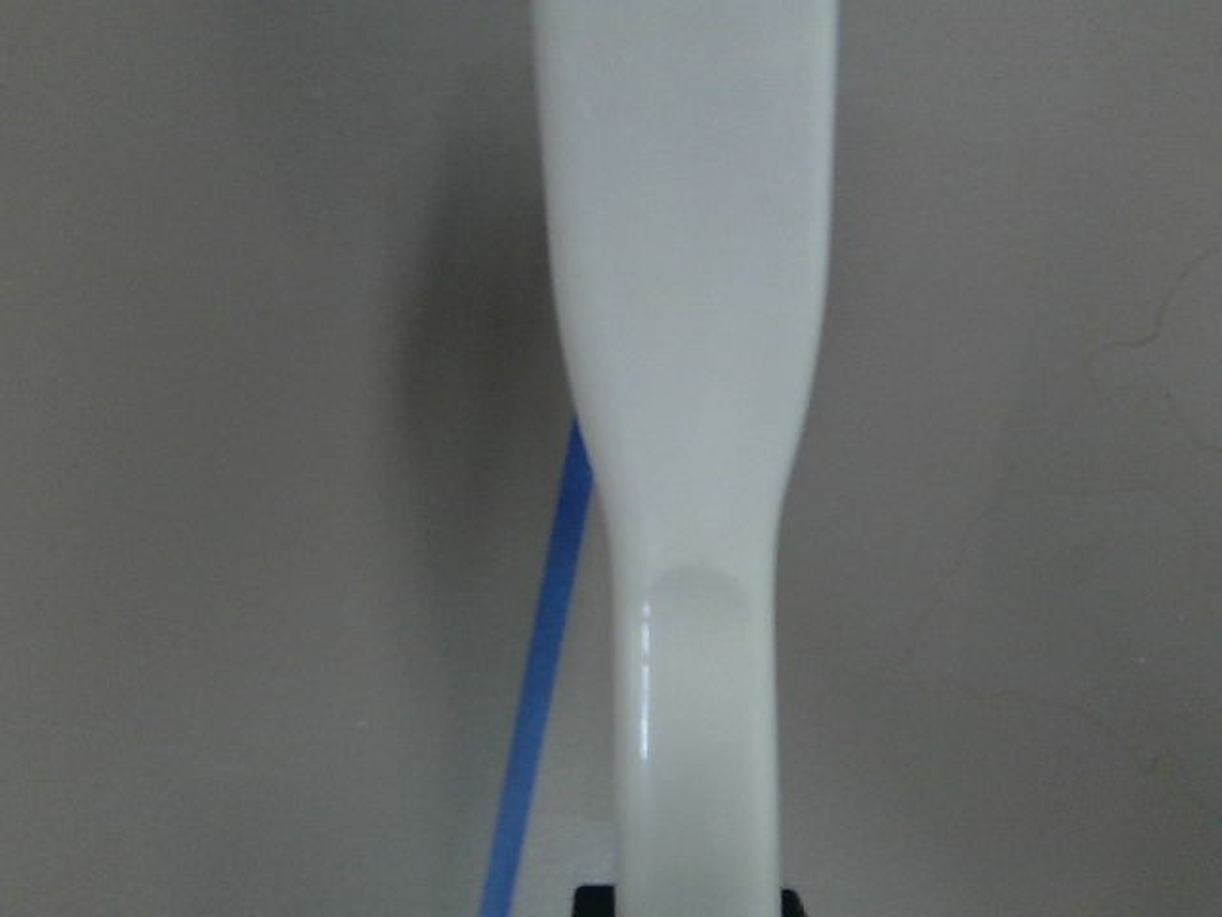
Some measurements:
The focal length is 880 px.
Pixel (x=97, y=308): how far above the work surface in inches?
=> It's 0.0 in up.
